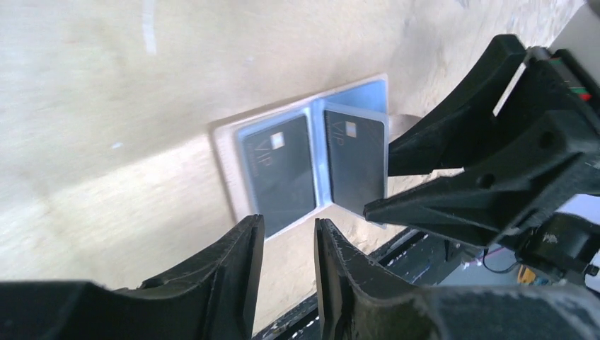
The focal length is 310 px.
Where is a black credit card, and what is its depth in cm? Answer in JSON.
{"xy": [276, 148], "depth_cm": 22.4}
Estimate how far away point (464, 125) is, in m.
0.193
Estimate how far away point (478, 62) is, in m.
0.179
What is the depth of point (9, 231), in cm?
15.2
